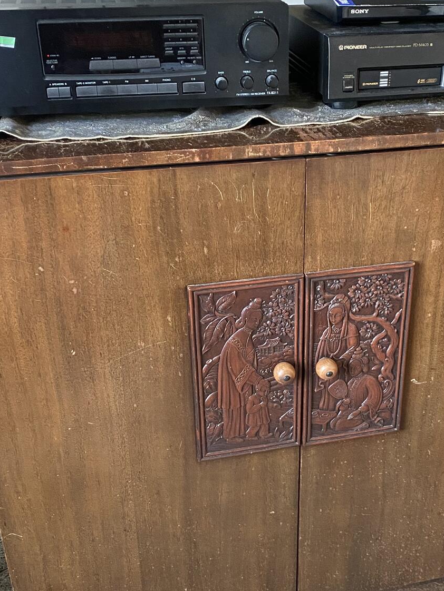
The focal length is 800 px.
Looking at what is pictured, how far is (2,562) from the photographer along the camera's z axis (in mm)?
1597

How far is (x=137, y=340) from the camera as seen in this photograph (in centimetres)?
110

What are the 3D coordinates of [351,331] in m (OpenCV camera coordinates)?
(0.19, 0.05, 1.15)

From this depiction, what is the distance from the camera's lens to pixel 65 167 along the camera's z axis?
3.23 feet

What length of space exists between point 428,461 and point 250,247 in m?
0.50

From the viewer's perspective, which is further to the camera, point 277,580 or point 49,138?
point 277,580

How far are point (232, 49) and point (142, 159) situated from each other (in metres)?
0.19

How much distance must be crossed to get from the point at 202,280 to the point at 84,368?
0.66ft

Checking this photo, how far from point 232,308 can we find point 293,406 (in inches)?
7.5

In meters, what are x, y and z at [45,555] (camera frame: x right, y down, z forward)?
(-0.27, 0.39, 1.22)

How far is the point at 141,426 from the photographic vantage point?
3.78ft

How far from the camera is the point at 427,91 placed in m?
1.11

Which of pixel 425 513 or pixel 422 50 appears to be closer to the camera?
pixel 422 50

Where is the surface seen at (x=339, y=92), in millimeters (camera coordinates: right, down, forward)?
(159, -272, 1088)

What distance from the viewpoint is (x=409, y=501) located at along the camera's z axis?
131cm

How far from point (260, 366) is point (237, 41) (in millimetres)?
434

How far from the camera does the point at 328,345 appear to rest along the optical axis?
45.3 inches

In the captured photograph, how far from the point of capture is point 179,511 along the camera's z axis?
1226mm

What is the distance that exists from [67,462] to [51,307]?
24cm

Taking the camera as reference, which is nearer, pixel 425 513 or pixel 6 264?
pixel 6 264

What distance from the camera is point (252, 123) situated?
1073 mm
